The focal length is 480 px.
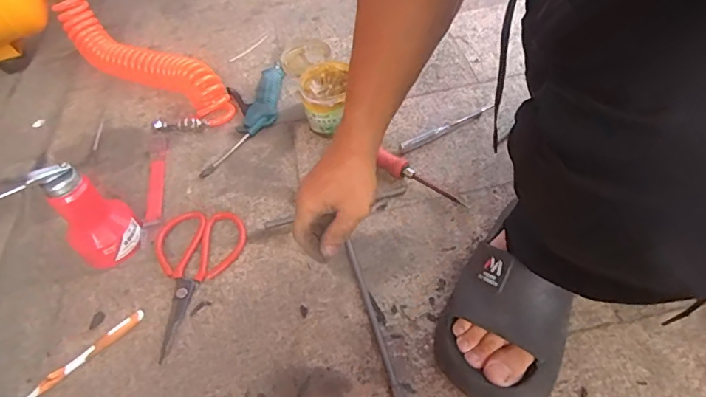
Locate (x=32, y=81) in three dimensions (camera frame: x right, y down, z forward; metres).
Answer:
(-0.562, -0.205, 0.845)

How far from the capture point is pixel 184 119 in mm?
728

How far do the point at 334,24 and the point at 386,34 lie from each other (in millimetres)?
523

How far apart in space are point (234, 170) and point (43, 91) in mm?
425

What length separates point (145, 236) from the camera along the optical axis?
60.8 cm

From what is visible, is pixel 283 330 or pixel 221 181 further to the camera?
pixel 221 181

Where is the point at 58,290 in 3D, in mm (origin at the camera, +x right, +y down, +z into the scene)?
(-354, 111, 579)

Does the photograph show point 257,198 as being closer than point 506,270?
No

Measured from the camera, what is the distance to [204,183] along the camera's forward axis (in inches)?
26.10

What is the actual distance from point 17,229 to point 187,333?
0.303 metres

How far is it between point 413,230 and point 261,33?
51.2cm

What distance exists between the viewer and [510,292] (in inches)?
17.62

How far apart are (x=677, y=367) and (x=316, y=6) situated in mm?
804

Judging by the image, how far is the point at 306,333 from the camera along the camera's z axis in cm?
51.2

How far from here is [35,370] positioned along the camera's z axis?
0.517 m

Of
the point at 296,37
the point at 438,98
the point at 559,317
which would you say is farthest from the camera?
the point at 296,37

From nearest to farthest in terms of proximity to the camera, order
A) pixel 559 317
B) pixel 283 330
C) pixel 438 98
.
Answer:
pixel 559 317, pixel 283 330, pixel 438 98

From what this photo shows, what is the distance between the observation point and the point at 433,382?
1.533ft

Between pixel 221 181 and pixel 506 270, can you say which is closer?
pixel 506 270

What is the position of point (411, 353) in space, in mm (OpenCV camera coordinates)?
(59, 157, 487)

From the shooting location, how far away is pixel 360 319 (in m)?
0.514

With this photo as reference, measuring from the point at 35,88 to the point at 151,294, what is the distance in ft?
1.667

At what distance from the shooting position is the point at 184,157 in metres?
0.698
